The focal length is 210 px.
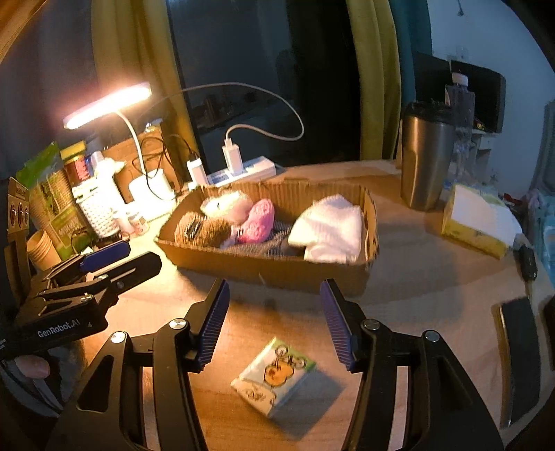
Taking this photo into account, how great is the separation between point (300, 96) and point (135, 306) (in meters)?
0.867

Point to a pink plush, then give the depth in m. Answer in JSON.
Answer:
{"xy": [257, 222], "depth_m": 0.278}

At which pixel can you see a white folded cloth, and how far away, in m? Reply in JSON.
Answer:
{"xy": [329, 228], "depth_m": 0.234}

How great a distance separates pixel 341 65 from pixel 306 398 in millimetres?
1014

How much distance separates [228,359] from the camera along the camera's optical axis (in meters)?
0.183

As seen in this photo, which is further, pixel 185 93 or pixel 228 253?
pixel 185 93

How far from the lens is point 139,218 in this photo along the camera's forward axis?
35.7cm

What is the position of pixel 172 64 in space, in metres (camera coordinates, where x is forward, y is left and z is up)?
(0.371, 0.251, 0.404)

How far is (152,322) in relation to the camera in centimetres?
22.4

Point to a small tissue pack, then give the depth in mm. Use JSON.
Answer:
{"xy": [273, 377], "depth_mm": 143}

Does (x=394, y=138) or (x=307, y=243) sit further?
(x=394, y=138)

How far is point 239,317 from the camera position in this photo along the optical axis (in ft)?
0.728

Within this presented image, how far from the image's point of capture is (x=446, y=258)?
0.706 feet

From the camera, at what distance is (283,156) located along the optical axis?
0.844 m

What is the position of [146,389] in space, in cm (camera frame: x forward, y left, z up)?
(15.2, 14.1, -17.9)

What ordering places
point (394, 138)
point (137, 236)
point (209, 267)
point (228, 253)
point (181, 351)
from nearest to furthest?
1. point (181, 351)
2. point (228, 253)
3. point (209, 267)
4. point (137, 236)
5. point (394, 138)

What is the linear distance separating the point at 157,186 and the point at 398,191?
0.492 meters

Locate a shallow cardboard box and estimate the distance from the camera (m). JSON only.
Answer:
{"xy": [278, 270], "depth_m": 0.205}

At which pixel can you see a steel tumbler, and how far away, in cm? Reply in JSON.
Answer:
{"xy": [427, 159], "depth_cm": 23.6}

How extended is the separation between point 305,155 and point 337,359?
0.841 m

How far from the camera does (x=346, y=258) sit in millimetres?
196

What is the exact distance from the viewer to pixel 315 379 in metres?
0.156
